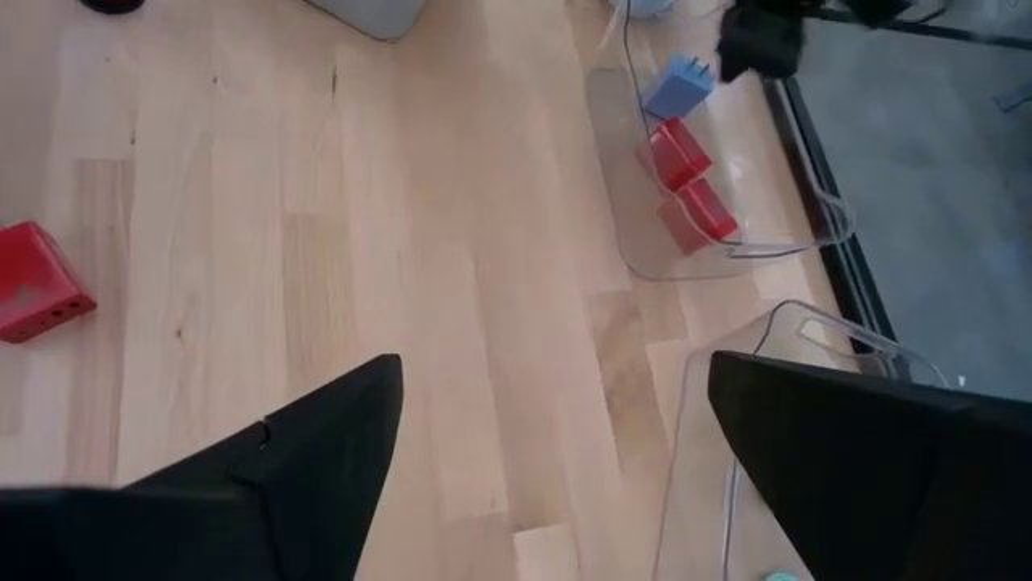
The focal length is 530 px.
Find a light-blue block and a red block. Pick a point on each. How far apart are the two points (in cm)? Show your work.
Light-blue block: pixel (682, 87), depth ≈ 49.2 cm
Red block: pixel (682, 162), depth ≈ 47.2 cm
Gap in the image plane ≈ 7.5 cm
Depth gap = 49.2 − 47.2 = 2.0 cm
Distance = √(gap in the image plane² + depth gap²) = √(7.5² + 2.0²) = 7.8 cm
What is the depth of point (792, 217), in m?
0.558
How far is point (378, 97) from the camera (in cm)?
44.3
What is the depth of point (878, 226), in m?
1.899
